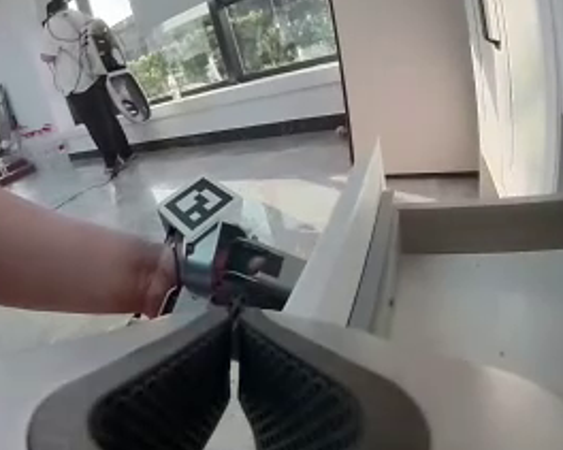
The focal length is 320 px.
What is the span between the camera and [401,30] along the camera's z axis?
0.975 meters

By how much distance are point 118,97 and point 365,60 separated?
6.546 feet

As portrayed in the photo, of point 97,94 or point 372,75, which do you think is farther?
point 97,94

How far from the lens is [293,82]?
1896 mm

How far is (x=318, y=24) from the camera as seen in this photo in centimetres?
191.6

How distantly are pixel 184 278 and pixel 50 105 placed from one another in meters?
4.283

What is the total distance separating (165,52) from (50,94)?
195.7 centimetres

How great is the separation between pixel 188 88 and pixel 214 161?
1.039 meters

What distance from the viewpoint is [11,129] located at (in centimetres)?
370.1

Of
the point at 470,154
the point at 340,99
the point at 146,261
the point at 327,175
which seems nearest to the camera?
the point at 146,261

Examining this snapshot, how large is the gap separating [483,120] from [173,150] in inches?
93.08

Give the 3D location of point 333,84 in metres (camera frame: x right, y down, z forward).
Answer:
(0.333, -0.831, 1.805)

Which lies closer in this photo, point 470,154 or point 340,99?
point 470,154

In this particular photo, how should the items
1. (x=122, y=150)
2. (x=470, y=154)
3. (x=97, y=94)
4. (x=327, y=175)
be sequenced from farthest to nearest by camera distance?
1. (x=122, y=150)
2. (x=97, y=94)
3. (x=327, y=175)
4. (x=470, y=154)

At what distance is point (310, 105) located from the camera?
1.944m

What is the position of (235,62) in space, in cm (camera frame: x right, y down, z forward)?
(-34.2, -126.6, 227.8)

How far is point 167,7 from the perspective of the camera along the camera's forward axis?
212.5 centimetres

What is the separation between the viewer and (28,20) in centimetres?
268.0

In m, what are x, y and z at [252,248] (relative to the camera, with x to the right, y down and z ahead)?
(-0.024, 0.020, 0.272)

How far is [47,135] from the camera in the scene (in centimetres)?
330.8

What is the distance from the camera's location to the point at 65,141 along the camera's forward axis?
11.097 ft

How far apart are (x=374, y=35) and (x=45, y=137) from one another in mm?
4096

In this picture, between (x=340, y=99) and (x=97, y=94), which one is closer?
(x=340, y=99)
